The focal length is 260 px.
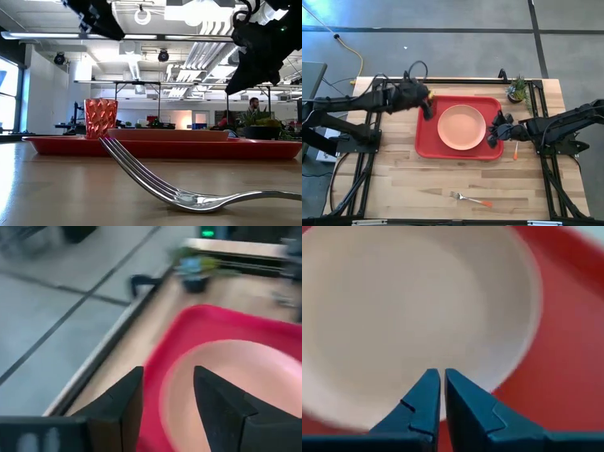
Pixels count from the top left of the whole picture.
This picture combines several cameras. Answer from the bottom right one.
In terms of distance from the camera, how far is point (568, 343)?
253 millimetres

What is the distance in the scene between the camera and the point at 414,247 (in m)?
0.296

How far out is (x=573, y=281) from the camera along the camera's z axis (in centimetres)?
28.6

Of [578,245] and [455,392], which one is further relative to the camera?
[578,245]

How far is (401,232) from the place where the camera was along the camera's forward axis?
0.998 ft

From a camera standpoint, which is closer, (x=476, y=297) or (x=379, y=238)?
(x=476, y=297)

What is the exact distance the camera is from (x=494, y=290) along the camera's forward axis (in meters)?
0.260

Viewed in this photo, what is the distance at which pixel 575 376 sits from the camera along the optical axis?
240 mm

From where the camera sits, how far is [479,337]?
0.245m

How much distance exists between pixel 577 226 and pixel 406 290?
21.3cm

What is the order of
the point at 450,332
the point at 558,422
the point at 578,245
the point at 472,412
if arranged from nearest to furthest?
the point at 472,412 < the point at 558,422 < the point at 450,332 < the point at 578,245

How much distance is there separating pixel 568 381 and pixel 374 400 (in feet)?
0.539

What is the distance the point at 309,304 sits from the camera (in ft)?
0.855

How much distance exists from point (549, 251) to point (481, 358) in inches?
6.03

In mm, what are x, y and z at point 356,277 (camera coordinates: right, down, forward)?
(-107, -69, 278)

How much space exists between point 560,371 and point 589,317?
0.218ft

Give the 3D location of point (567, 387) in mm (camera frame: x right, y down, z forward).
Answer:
(95, 41, 235)
